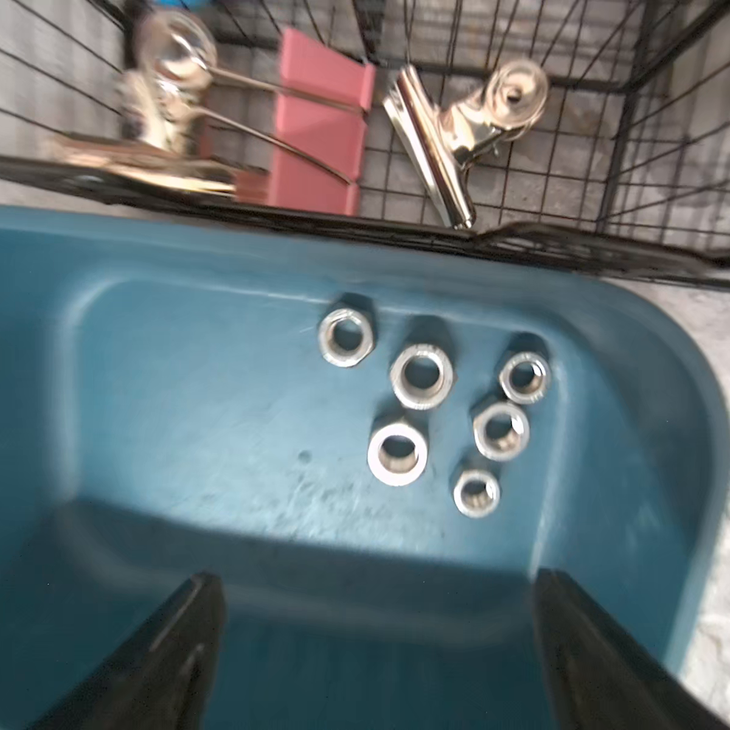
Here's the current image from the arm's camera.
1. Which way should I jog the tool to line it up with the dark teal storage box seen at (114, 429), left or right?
left
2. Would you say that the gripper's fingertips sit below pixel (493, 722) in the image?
no
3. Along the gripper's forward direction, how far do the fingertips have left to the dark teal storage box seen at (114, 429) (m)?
0.092 m
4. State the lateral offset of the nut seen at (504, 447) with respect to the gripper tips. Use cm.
right: 5.0 cm
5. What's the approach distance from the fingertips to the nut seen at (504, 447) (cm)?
7.5 cm
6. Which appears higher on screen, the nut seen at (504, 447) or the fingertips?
the nut seen at (504, 447)
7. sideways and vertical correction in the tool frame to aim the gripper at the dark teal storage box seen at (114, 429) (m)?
left: 0.125 m and down: 0.023 m
